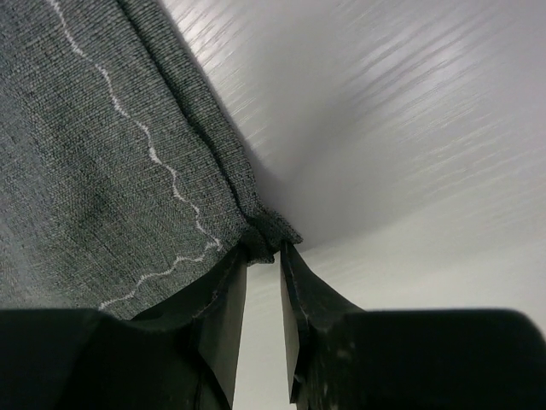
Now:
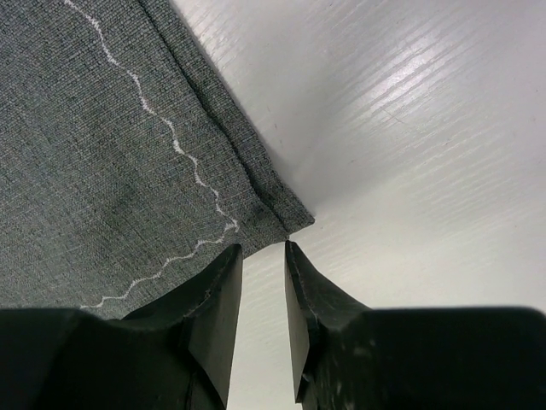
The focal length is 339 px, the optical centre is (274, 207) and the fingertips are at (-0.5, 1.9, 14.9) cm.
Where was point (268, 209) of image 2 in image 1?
[254, 230]
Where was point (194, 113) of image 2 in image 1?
[172, 119]
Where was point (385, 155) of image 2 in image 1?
[394, 180]
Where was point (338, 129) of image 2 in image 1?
[341, 148]
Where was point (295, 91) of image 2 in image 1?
[294, 101]
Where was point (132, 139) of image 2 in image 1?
[104, 143]
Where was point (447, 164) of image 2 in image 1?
[466, 192]
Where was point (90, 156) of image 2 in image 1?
[54, 162]
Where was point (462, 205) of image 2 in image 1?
[480, 238]
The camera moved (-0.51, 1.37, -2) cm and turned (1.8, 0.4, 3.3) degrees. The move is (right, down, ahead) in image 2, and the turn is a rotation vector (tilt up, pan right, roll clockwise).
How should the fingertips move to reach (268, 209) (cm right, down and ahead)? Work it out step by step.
In image 1: (254, 230)
Lens distortion: small
With the camera's turn undone = (254, 230) rotated by (-1.8, -0.4, -3.3) degrees = (253, 242)
Disparity in y = 242 - 209 = 33 px
Pixels from centre = 242 - 207 = 35 px
Depth = (focal length * move down - pixels from centre * move ahead) / disparity = (339 * 1.37 - 35 * (-2)) / 33 = (464.43 - (-70)) / 33 = 534.43 / 33 = 16.2 cm
Right of the camera = (x - centre x) * depth / focal length = (268 - 274) * 16.2 / 339 = -0.3 cm
Down from the camera = (y - centre y) * depth / focal length = (209 - 207) * 16.2 / 339 = 0.1 cm
From the fingertips = (right, down, depth) - fingertips = (-0.3, 0.1, 16.2) - (-0.5, 1.9, 14.9) = (0.2, -1.8, 1.3) cm
Between the fingers? no
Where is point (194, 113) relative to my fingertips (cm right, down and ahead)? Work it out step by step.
In image 1: (172, 119)
Lens distortion: small
With the camera's turn undone = (172, 119) rotated by (-1.8, -0.4, -3.3) degrees = (166, 136)
Disparity in x = 166 - 194 = -28 px
Pixels from centre = 166 - 274 = -108 px
Depth = (focal length * move right - pixels from centre * move ahead) / disparity = (339 * (-0.51) - (-108) * (-2)) / (-28) = (-172.89 - 216) / (-28) = -388.89 / (-28) = 13.9 cm
Right of the camera = (x - centre x) * depth / focal length = (194 - 274) * 13.9 / 339 = -3.3 cm
Down from the camera = (y - centre y) * depth / focal length = (113 - 207) * 13.9 / 339 = -3.9 cm
From the fingertips = (right, down, depth) - fingertips = (-3.3, -3.9, 13.9) - (-0.5, 1.9, 14.9) = (-2.8, -5.8, -1.0) cm
Between the fingers? no
